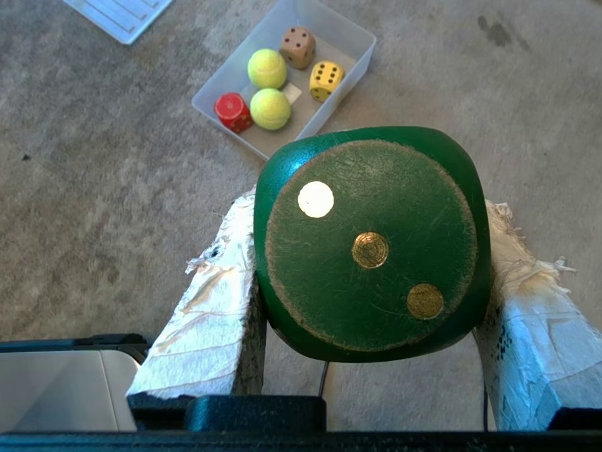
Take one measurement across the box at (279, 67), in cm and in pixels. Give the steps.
Physical size: about 18.8 cm
Edges: (244, 39), (333, 111)
Apparent size = sqrt((333 - 244)^2 + (111 - 39)^2) = 114 px
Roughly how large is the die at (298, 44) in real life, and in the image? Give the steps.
Physical size: about 6.2 cm
Edges: (289, 64), (306, 30)
Apparent size = sqrt((306 - 289)^2 + (64 - 30)^2) = 38 px
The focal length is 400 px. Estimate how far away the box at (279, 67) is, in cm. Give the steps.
Depth = focal length * physical size / apparent size = 400 * 18.8 / 114 = 66.0 cm
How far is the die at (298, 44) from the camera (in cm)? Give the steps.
Depth = focal length * physical size / apparent size = 400 * 6.2 / 38 = 65.3 cm
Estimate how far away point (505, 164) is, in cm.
66.4
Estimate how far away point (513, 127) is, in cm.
67.7
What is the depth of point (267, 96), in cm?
63.8
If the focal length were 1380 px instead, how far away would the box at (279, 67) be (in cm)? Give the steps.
Depth = focal length * physical size / apparent size = 1380 * 18.8 / 114 = 227.6 cm
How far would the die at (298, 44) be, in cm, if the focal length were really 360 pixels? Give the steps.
Depth = focal length * physical size / apparent size = 360 * 6.2 / 38 = 58.7 cm
